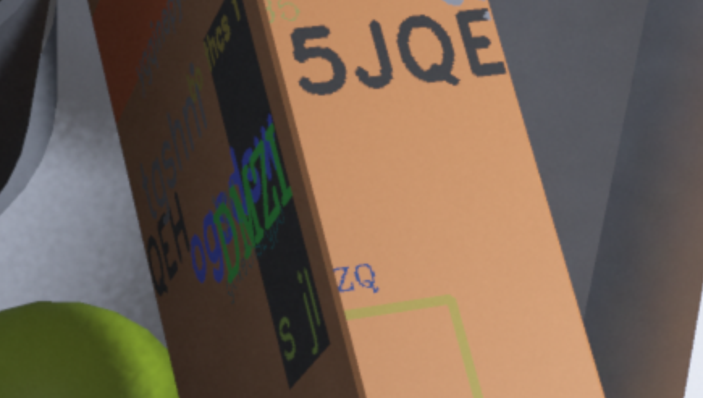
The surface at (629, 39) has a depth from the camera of 60.3 cm.
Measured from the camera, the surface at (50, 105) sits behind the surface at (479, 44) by 21.3 cm.
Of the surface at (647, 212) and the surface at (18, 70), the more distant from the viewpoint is the surface at (647, 212).
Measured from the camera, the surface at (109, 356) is 46.0 cm away.
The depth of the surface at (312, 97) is 32.6 cm.
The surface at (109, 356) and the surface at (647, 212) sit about 12.2 cm from each other.
